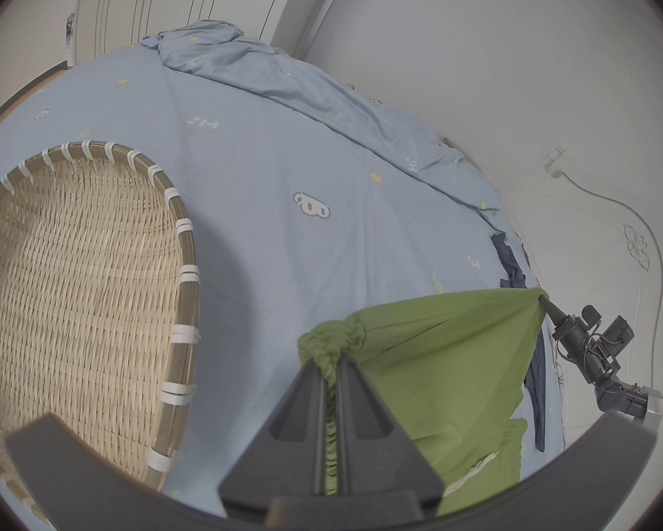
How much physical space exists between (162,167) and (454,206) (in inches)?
26.05

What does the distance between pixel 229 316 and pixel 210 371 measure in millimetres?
47

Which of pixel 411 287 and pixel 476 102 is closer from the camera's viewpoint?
pixel 411 287

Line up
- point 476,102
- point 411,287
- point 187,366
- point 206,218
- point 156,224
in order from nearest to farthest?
1. point 187,366
2. point 156,224
3. point 206,218
4. point 411,287
5. point 476,102

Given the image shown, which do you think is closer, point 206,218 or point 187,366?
point 187,366

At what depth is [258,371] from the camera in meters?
0.147

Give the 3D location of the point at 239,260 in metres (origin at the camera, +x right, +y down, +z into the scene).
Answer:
(-0.087, -0.004, 0.181)

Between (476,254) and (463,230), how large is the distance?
0.071m

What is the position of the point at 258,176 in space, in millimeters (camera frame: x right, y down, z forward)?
(-93, -114, 238)

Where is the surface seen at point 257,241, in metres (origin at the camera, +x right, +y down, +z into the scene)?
(-0.075, -0.024, 0.198)

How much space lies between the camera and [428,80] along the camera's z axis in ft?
3.013

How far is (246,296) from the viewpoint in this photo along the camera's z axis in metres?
0.170

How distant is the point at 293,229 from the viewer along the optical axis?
22.7 cm

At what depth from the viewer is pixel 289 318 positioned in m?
0.180

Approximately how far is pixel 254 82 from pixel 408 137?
0.414 metres

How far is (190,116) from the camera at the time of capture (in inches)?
9.08

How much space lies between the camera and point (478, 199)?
59.9 centimetres

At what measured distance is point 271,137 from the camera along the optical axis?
0.288 metres

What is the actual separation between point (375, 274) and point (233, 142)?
0.897 feet

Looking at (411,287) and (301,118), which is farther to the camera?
(301,118)

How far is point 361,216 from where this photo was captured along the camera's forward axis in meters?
0.294

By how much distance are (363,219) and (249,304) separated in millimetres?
200

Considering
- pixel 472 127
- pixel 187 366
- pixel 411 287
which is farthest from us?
pixel 472 127
